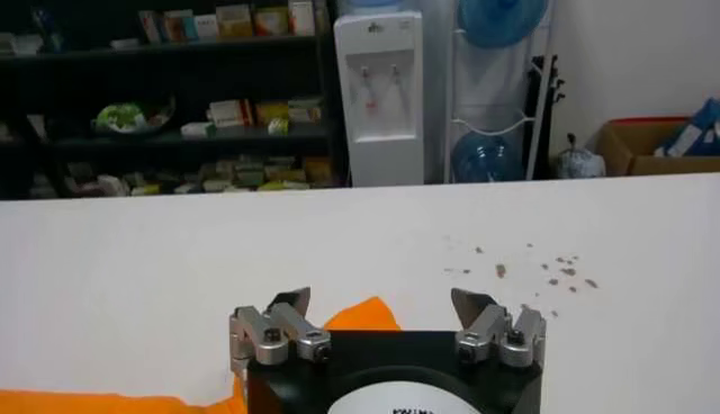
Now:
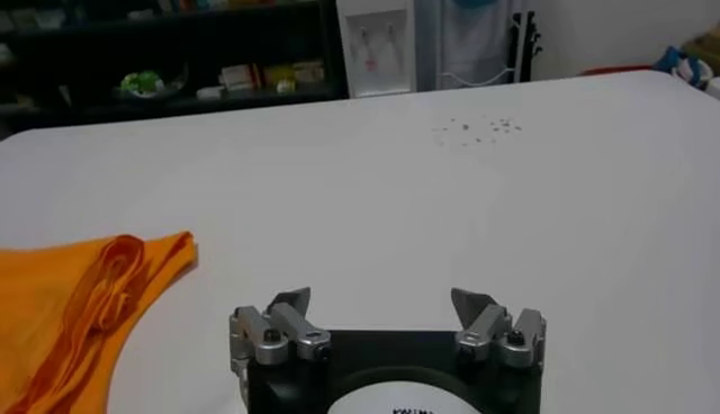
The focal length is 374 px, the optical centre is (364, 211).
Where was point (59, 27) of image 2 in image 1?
[34, 54]
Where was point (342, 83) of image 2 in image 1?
[340, 128]
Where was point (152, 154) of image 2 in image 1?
[18, 276]
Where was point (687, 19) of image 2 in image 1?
out of view
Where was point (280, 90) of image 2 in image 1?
[272, 130]
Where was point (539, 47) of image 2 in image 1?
[561, 94]
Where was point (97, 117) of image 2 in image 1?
[71, 151]
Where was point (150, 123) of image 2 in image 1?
[52, 207]
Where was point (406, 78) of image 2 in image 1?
[412, 123]
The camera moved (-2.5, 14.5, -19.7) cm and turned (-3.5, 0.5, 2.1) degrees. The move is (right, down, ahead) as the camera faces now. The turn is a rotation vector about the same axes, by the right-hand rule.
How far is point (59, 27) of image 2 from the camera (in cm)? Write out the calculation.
In image 1: (34, 54)
Lens distortion: small
Corrected for the turn = (34, 54) rotated by (3.5, -0.5, -2.1) degrees = (13, 38)
Shift in x = 13 - 59 = -46 px
Pixels from centre = 13 - 364 = -351 px
Depth = (focal length × move right - pixels from centre × move ahead) / shift = (374 × (-2.5) - (-351) × (-19.7)) / (-46) = (-935 - 6914.7) / (-46) = -7849.7 / (-46) = 170.6 cm
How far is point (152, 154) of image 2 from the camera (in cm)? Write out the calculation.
In image 1: (18, 276)
Lens distortion: small
Corrected for the turn = (18, 276) rotated by (3.5, -0.5, -2.1) degrees = (18, 266)
Shift in x = 18 - 152 = -134 px
Pixels from centre = 18 - 364 = -346 px
Depth = (focal length × move right - pixels from centre × move ahead) / shift = (374 × (-2.5) - (-346) × (-19.7)) / (-134) = (-935 - 6816.2) / (-134) = -7751.2 / (-134) = 57.8 cm
